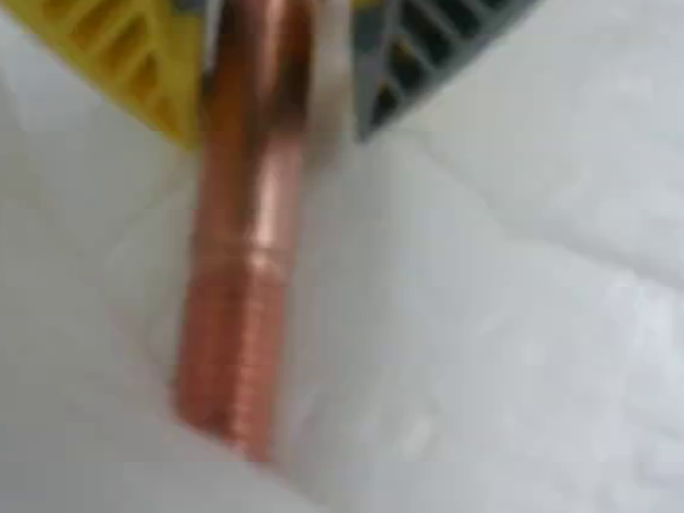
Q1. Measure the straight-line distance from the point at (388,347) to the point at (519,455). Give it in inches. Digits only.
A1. 1.8

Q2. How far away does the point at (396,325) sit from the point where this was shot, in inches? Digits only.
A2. 5.5

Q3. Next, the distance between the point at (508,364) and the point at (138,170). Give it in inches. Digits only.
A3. 4.0

